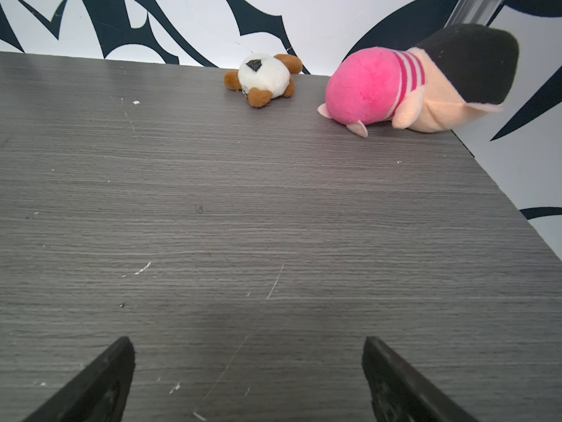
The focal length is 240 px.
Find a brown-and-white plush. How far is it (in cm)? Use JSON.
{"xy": [263, 78], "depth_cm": 29.0}
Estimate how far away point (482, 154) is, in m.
0.333
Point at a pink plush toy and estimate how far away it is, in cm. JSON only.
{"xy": [432, 87], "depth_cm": 24.1}
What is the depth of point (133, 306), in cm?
15.0
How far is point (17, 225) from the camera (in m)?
0.179
